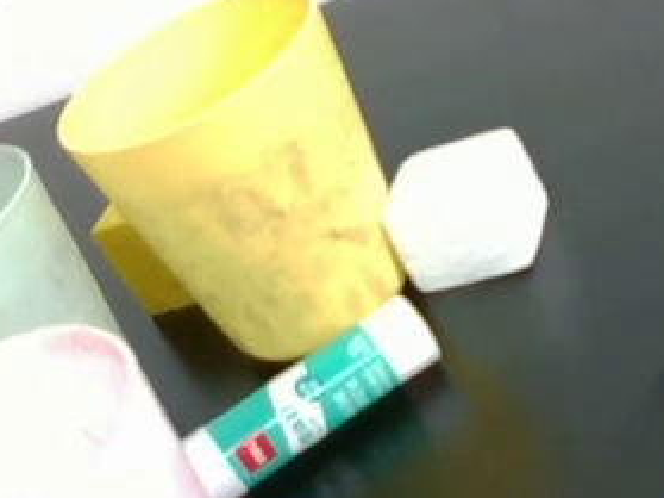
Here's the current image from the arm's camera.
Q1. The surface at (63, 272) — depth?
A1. 371 millimeters

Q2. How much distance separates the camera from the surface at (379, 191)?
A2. 389 millimeters

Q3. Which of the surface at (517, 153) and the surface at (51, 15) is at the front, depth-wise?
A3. the surface at (517, 153)

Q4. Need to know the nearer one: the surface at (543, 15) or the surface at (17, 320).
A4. the surface at (17, 320)

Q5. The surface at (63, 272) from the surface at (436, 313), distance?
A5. 98 millimeters

